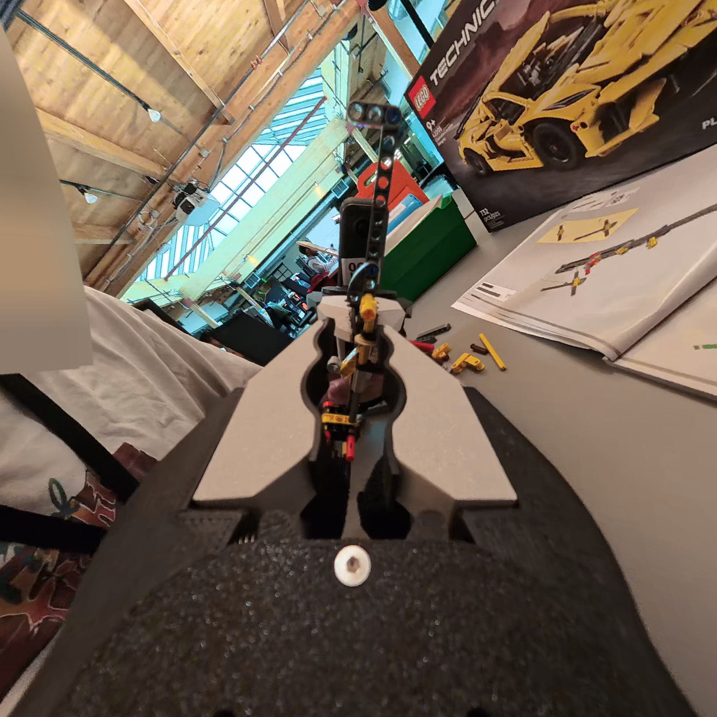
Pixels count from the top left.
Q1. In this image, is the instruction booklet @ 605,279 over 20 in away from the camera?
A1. no

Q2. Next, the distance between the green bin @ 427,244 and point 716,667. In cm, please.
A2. I'd say 53.2 cm.

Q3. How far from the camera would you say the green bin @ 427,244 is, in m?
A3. Maybe 0.534 m.

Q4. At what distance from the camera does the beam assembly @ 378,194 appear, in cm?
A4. It's roughly 15.0 cm from the lens.

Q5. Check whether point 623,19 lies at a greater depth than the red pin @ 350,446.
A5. yes

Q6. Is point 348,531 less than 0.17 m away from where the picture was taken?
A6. no

